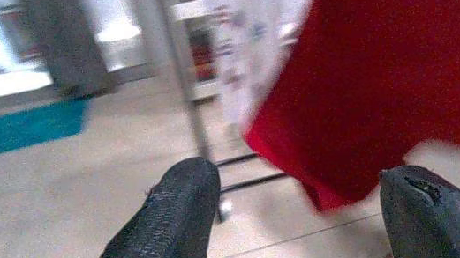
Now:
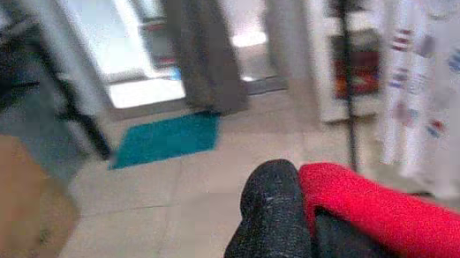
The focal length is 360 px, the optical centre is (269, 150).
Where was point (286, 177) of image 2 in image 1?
on the gripper
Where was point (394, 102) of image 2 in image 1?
[224, 69]
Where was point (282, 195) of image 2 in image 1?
on the gripper
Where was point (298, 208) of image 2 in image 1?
on the gripper
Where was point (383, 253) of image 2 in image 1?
on the gripper
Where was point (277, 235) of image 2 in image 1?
on the gripper
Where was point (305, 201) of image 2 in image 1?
on the gripper
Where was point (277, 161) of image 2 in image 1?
on the gripper
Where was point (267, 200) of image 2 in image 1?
on the gripper
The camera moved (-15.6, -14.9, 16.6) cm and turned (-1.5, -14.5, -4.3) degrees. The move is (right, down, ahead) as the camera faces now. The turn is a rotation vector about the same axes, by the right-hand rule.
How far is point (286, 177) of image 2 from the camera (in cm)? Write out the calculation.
Match in image 1: it moves with the camera, so can't triangulate
Depth ≈ 7.7 cm
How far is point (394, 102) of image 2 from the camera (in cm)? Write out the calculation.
Match in image 1: (224, 69)
Lens distortion: small
Without the rotation = (224, 69) rotated by (1.5, 14.5, 4.3) degrees = (322, 59)
Parallax in x = 322 - 394 = -72 px
Pixels from centre = 322 - 269 = 53 px
Depth = (focal length × move right - pixels from centre × move ahead) / parallax = (360 × (-15.6) - 53 × 16.6) / (-72) = (-5616 - 879.8) / (-72) = -6495.8 / (-72) = 90.2 cm
